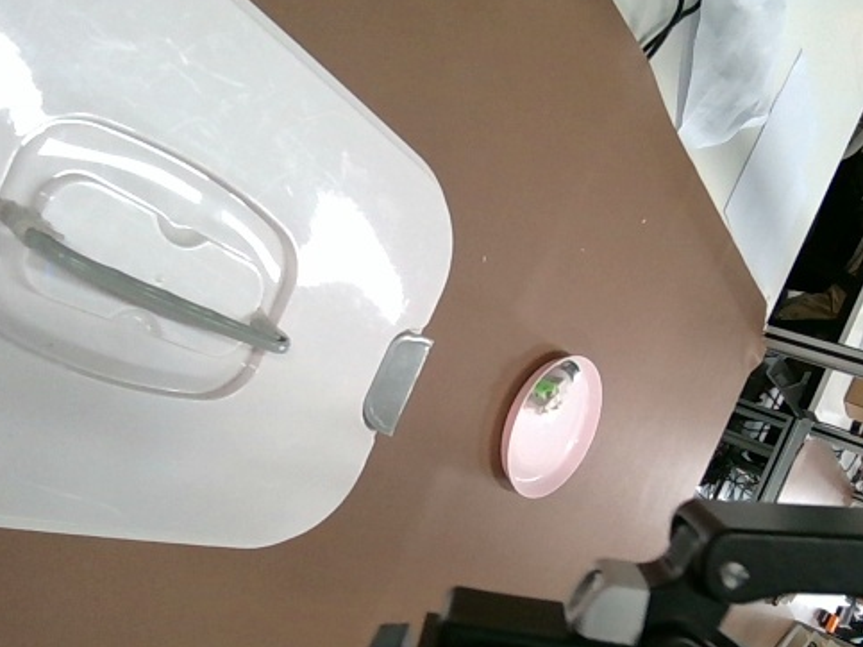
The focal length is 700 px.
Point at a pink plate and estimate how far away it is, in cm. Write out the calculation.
Pixel: (554, 411)
Endpoints: (518, 490), (584, 358)
Apparent span = sqrt((584 - 518)^2 + (490 - 358)^2) = 148 px
Physical span ≈ 17.3 cm
Depth = focal length * physical span / apparent span = 700 * 17.3 / 148 = 81.8 cm
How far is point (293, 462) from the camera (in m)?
0.37
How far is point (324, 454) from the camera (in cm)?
38.0
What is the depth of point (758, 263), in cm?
118.3
